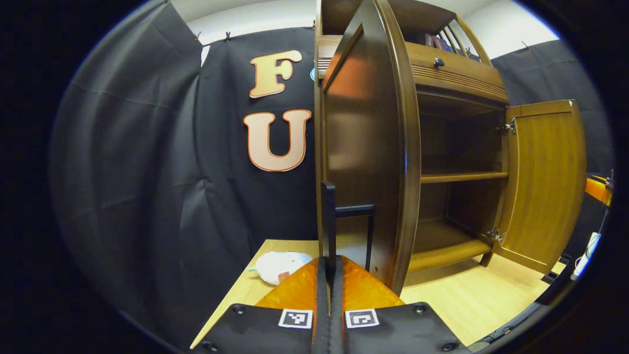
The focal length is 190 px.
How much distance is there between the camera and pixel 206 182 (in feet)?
2.676

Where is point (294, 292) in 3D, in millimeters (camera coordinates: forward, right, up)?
(87, -12, -72)

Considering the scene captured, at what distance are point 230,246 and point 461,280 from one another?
1.028 metres

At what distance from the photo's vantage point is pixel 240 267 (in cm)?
89.2

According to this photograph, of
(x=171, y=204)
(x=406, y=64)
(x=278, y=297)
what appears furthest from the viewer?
(x=171, y=204)

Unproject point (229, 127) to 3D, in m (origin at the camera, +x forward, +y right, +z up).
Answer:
(0.886, -0.445, 0.287)

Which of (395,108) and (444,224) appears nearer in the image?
(395,108)

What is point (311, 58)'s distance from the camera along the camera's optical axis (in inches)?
31.88

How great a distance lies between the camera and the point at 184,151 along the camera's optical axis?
703 millimetres

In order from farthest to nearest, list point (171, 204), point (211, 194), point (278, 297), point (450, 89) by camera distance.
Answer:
point (211, 194) → point (171, 204) → point (450, 89) → point (278, 297)

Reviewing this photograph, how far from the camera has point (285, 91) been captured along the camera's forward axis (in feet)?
2.717

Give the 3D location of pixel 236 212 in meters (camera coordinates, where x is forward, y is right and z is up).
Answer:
(0.943, -0.419, -0.216)

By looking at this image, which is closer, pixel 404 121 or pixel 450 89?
pixel 404 121

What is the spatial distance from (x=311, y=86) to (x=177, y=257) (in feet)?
3.530

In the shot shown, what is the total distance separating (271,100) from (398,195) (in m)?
0.886

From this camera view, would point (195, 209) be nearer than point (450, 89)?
No

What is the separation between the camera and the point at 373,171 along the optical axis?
0.160 m

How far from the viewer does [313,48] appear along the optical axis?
81.2 cm

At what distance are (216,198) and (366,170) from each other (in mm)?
876

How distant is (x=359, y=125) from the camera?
19.0 centimetres

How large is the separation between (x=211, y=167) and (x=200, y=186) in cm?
12.3

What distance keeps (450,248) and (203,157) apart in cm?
110.2

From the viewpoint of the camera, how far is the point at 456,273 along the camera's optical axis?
0.399m
